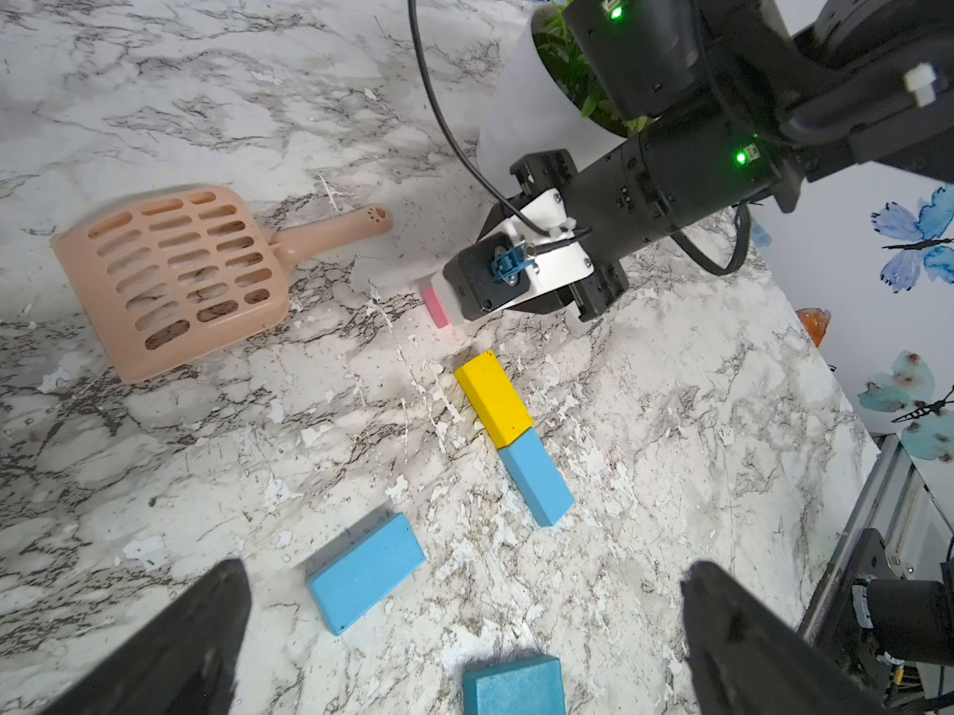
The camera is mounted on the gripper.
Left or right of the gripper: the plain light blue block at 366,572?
Left.
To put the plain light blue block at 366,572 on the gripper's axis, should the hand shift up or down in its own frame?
Down.
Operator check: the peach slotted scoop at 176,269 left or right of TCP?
Left.
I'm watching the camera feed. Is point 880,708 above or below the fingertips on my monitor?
Below.
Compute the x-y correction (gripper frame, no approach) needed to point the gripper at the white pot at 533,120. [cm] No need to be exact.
5 centimeters to the right and 6 centimeters up.
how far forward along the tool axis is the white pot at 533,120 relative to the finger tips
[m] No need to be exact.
0.31 meters.
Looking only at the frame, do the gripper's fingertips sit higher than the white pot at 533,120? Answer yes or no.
No.
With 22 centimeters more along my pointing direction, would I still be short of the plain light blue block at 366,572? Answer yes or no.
No.
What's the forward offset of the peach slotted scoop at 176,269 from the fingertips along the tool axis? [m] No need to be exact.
0.16 meters.
